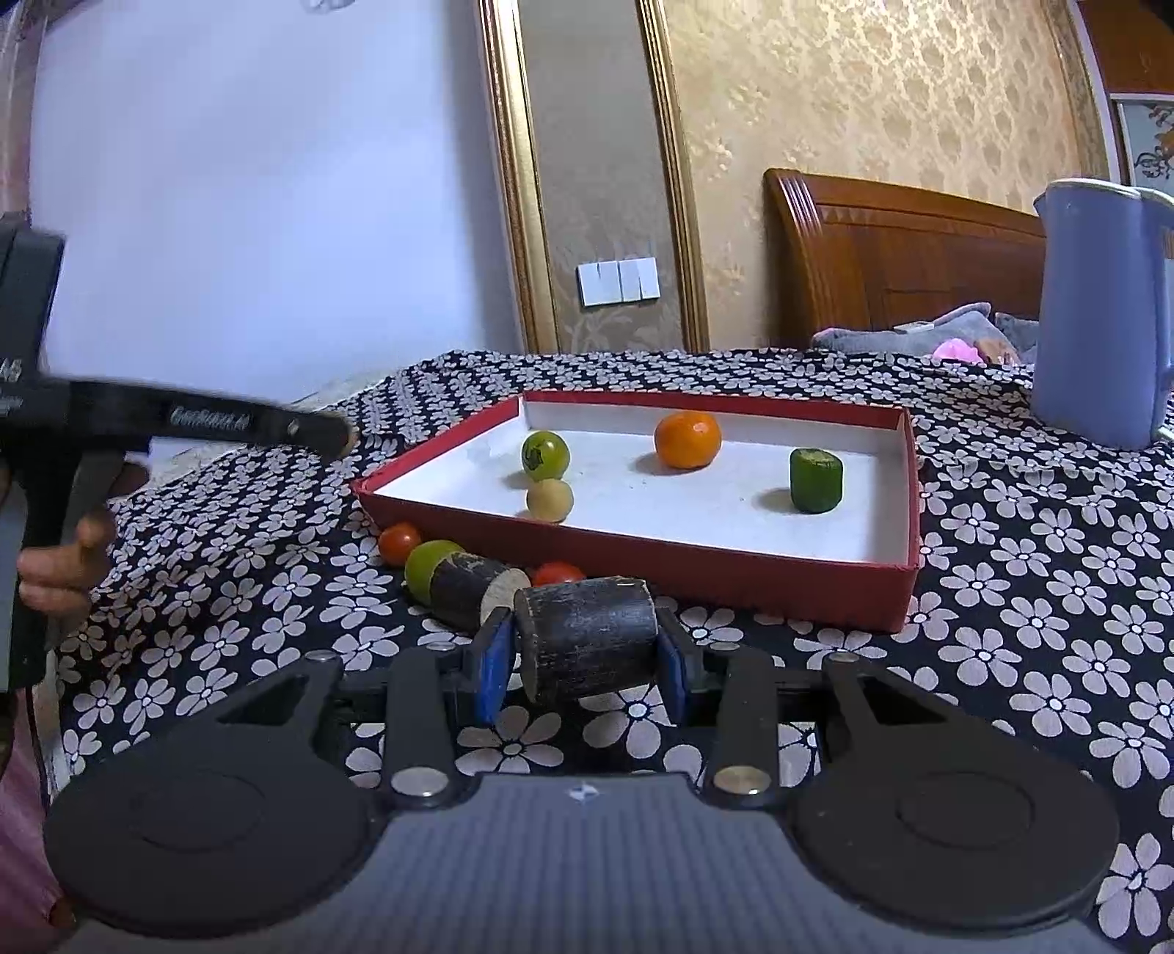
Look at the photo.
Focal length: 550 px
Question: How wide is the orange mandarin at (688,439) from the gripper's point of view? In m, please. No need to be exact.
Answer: Maybe 0.04 m.

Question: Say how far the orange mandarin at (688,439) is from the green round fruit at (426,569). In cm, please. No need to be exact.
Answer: Around 18 cm, point to point.

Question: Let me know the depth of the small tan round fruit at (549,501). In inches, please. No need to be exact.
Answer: 12 in or so.

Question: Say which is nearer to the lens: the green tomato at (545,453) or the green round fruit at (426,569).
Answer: The green round fruit, I think.

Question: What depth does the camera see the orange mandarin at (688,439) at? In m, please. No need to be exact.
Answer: Maybe 0.35 m.

